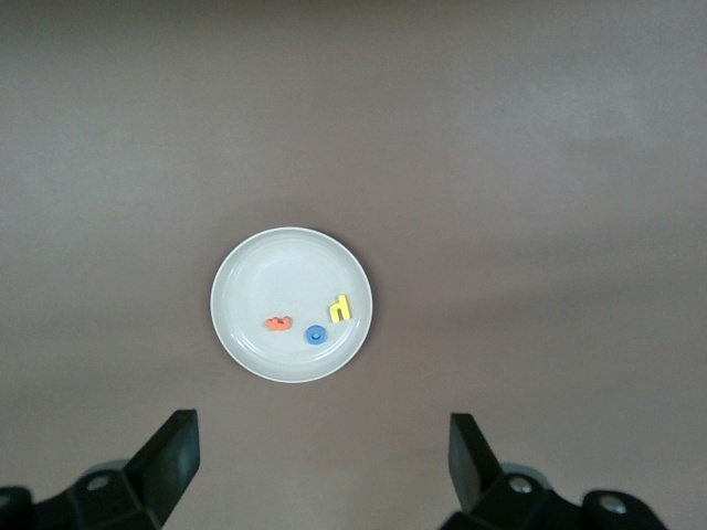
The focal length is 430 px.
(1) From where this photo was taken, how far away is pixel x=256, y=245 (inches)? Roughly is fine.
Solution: 21
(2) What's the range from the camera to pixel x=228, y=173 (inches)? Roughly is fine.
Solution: 20
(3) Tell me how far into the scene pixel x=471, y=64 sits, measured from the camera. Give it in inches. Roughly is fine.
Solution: 20
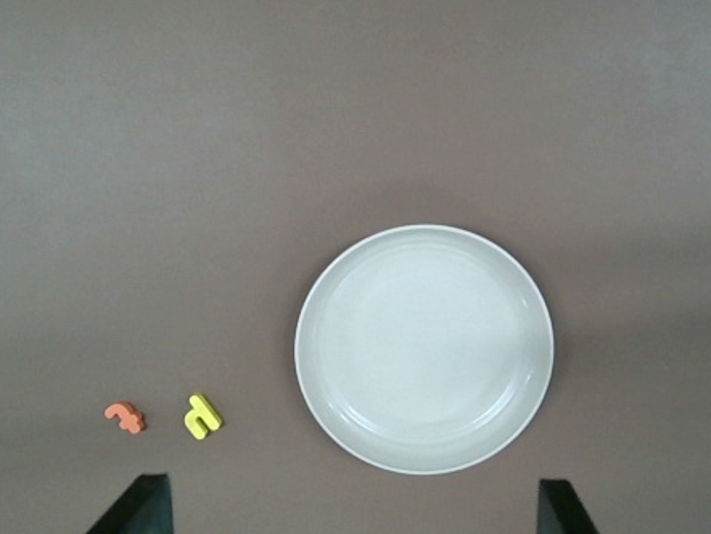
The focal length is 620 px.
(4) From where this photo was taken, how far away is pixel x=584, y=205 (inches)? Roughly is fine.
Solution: 19
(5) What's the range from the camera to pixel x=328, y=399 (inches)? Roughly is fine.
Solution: 20
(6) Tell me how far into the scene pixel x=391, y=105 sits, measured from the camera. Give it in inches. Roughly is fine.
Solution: 18
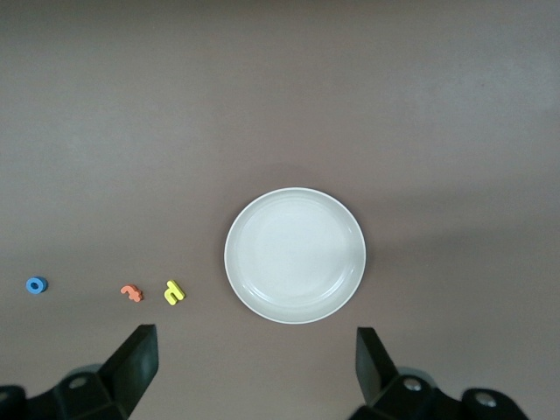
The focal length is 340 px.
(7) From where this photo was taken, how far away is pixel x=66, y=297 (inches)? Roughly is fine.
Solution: 20
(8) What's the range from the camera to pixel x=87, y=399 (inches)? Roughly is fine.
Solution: 4
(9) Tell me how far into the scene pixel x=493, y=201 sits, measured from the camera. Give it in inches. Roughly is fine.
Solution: 19
